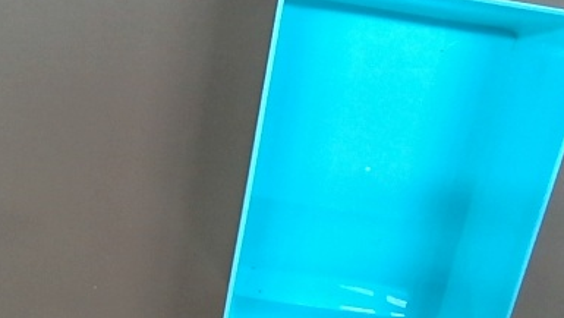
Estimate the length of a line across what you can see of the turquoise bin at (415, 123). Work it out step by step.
Real size ≈ 25.0 cm
Opposite edges: (252, 158), (544, 208)
Size in pixels = √((544 − 252)² + (208 − 158)²) = 296 px
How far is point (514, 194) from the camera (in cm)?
48.6
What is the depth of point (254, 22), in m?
0.514
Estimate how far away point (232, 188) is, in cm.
55.6
